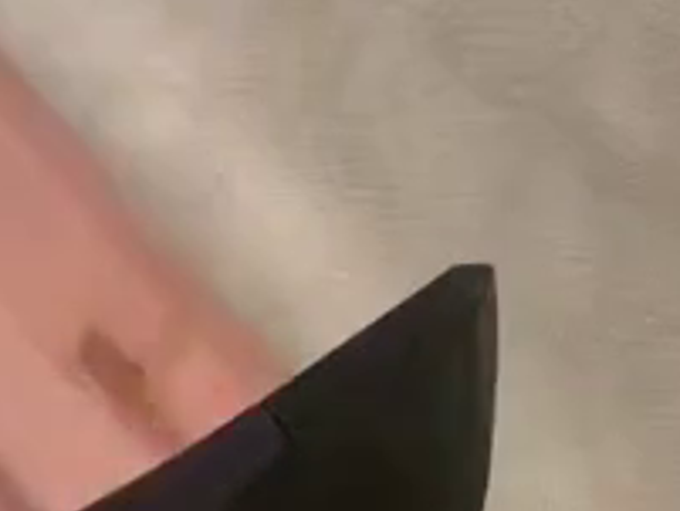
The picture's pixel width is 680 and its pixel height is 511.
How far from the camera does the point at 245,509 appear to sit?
0.215ft

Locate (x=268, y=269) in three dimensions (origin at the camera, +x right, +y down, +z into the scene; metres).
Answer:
(-0.015, 0.003, 0.270)

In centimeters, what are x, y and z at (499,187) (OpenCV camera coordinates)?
(3.2, -1.4, 22.4)

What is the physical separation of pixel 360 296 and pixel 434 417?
0.169 m

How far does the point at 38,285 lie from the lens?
0.330 metres

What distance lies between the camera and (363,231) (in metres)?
0.250

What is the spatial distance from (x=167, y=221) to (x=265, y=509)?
9.14 inches

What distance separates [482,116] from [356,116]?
34 mm

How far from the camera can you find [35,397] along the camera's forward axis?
0.334 m

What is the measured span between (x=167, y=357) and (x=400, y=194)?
0.283 ft

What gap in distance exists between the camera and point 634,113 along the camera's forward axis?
201 millimetres

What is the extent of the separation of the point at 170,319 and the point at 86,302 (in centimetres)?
3.3

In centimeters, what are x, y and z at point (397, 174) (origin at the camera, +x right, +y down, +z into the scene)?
(1.3, -1.8, 24.2)

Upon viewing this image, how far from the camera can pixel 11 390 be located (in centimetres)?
34.1

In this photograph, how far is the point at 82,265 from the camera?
1.039ft

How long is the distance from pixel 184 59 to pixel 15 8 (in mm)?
71

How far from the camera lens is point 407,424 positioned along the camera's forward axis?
7.7 centimetres

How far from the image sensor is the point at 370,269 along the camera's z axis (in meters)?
0.249
